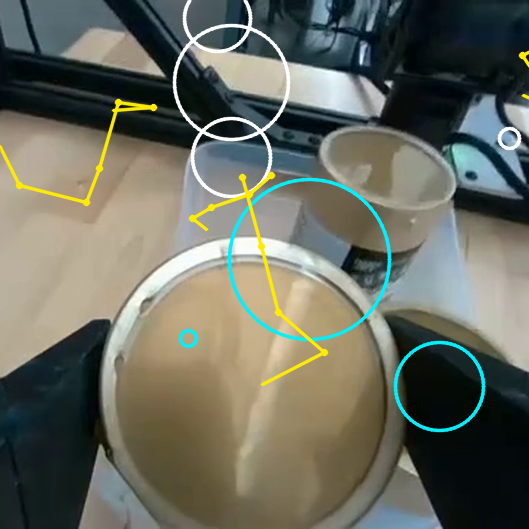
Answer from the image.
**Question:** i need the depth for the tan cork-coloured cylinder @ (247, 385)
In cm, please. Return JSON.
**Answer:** {"result_cm": 9}

